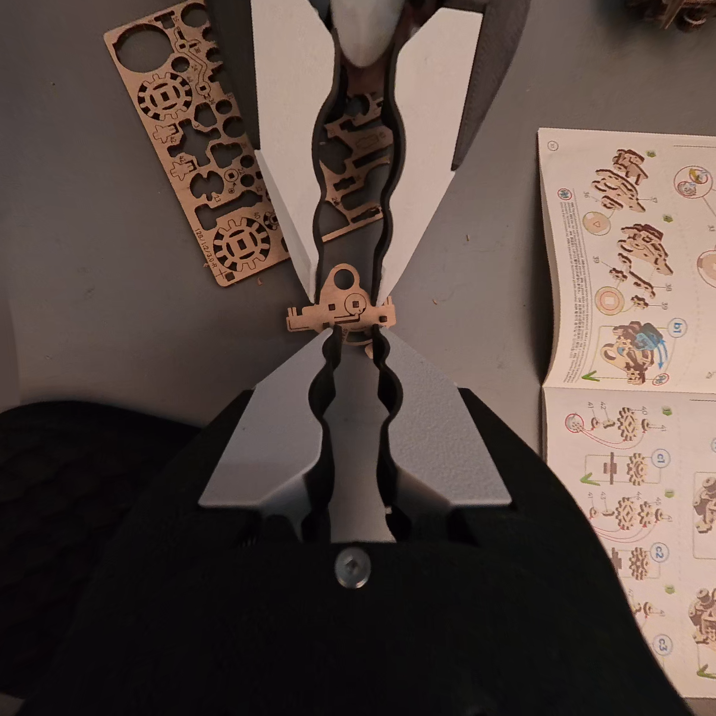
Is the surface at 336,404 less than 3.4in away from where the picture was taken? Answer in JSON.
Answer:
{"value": false}
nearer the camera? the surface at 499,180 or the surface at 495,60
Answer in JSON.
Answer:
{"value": "surface at 495,60"}
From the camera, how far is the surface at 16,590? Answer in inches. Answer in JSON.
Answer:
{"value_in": 5.2}
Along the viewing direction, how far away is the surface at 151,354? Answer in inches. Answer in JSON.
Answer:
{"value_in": 6.4}
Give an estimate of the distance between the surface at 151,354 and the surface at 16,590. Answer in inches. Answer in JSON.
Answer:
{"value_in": 4.6}
